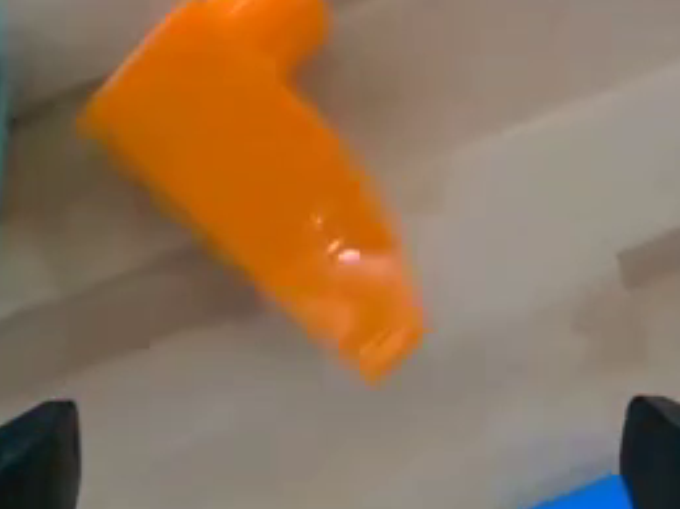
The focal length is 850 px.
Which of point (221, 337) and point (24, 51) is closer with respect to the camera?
point (24, 51)

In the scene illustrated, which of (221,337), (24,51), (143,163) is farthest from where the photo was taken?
(221,337)

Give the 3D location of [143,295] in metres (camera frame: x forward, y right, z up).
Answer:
(0.230, -0.054, -0.011)

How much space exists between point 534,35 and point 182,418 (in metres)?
0.14

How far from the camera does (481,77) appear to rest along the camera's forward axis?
228 millimetres

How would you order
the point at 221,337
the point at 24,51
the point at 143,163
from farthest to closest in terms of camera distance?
1. the point at 221,337
2. the point at 24,51
3. the point at 143,163

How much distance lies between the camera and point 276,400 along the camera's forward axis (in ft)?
0.79

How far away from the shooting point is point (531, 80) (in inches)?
9.03

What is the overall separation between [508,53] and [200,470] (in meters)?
0.14

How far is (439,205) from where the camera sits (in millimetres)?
234

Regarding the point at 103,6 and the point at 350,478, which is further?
the point at 350,478

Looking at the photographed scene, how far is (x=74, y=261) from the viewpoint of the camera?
0.739ft

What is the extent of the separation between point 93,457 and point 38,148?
3.50 inches

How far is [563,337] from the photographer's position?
0.25 metres

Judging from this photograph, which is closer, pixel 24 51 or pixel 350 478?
pixel 24 51

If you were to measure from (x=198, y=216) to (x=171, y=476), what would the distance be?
8.8cm

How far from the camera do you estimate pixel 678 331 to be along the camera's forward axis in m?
0.25

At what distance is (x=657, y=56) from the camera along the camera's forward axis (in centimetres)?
23.2

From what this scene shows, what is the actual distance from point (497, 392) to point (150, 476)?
0.10 m

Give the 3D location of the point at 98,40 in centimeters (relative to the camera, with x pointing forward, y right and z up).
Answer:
(21.4, -6.2, 5.4)

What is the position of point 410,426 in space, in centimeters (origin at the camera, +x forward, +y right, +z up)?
(24.7, 2.0, -5.0)

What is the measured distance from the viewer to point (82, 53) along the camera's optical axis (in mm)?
214

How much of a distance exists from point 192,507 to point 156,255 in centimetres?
7.6
